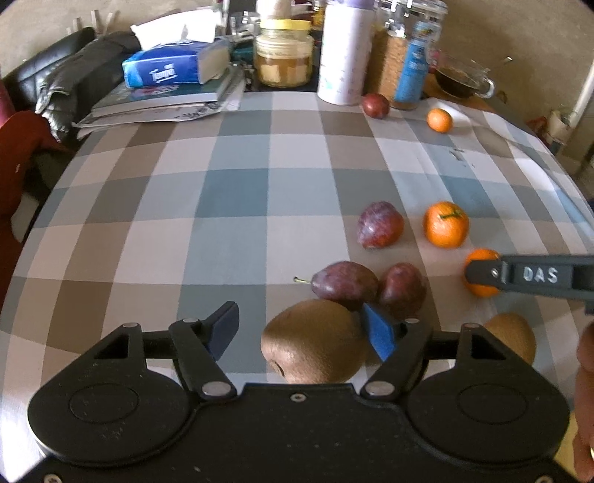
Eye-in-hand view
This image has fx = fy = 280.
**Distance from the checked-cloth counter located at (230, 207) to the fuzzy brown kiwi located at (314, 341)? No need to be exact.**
The straight-line distance between the fuzzy brown kiwi located at (314, 341) and the checked-cloth counter located at (230, 207) is 15 cm.

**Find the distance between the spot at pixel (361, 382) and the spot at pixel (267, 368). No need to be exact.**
The spot at pixel (361, 382) and the spot at pixel (267, 368) sit about 6 cm from each other.

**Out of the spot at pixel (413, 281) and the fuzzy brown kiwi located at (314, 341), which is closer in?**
In the depth comparison of the spot at pixel (413, 281) and the fuzzy brown kiwi located at (314, 341), the closer one is the fuzzy brown kiwi located at (314, 341).

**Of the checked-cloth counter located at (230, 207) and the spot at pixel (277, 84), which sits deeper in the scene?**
Between the spot at pixel (277, 84) and the checked-cloth counter located at (230, 207), the one that lies farther from the camera is the spot at pixel (277, 84).

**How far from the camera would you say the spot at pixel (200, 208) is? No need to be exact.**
From where the picture was taken, the spot at pixel (200, 208) is about 24 cm away.

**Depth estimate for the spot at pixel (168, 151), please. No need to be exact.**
From the lens, the spot at pixel (168, 151) is about 29 cm away.

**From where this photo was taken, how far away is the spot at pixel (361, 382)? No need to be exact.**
The picture puts the spot at pixel (361, 382) at a depth of 15 cm.

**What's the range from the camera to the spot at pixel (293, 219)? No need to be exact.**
The picture puts the spot at pixel (293, 219) at a depth of 23 cm.

